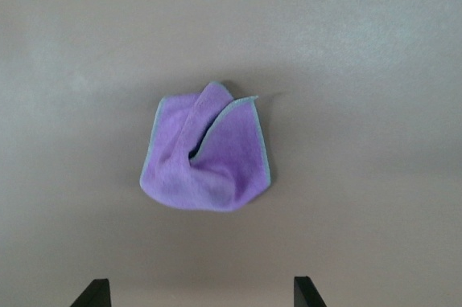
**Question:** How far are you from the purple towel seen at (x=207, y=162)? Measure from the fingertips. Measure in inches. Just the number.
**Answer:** 6.7

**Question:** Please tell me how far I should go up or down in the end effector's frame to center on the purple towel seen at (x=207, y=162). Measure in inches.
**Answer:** up 1.8

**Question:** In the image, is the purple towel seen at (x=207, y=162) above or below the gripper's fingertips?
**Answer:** above

